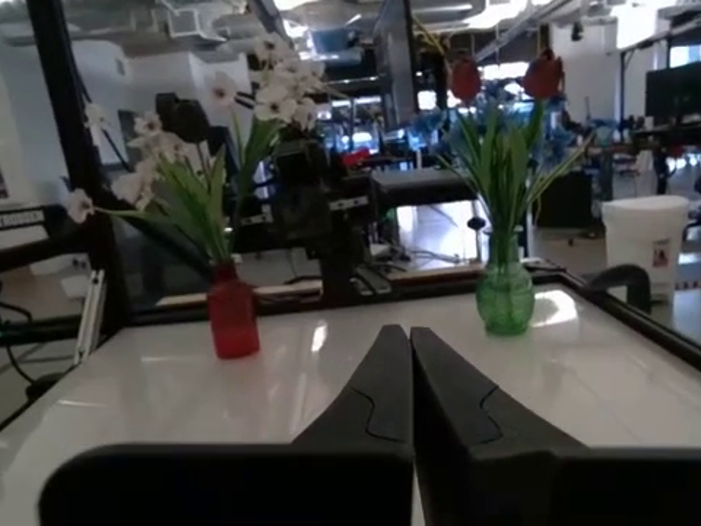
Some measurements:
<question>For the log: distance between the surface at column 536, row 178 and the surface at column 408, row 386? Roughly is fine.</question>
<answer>54 cm</answer>
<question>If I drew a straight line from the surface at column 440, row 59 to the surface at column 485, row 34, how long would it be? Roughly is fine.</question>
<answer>463 cm</answer>
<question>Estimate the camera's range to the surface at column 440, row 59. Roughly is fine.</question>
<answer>144 cm</answer>
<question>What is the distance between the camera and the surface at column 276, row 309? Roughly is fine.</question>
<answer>78 cm</answer>
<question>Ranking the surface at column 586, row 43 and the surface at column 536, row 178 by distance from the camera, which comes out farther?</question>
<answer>the surface at column 586, row 43</answer>
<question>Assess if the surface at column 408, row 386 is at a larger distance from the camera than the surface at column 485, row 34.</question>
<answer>no</answer>
